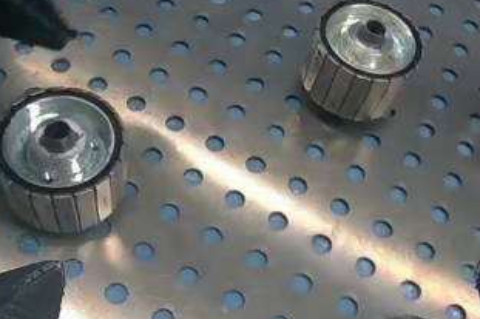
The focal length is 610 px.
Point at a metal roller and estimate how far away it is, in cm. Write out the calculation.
Position in the image: (59, 137)
Edges: (55, 90), (62, 233)
Size in pixels = √((62 − 55)² + (233 − 90)²) = 143 px
Physical size ≈ 4.3 cm
Depth = focal length × physical size / size in pixels = 610 × 4.3 / 143 = 18.3 cm
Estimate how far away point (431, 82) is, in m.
0.239
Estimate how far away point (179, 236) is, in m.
0.194
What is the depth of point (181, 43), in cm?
23.2
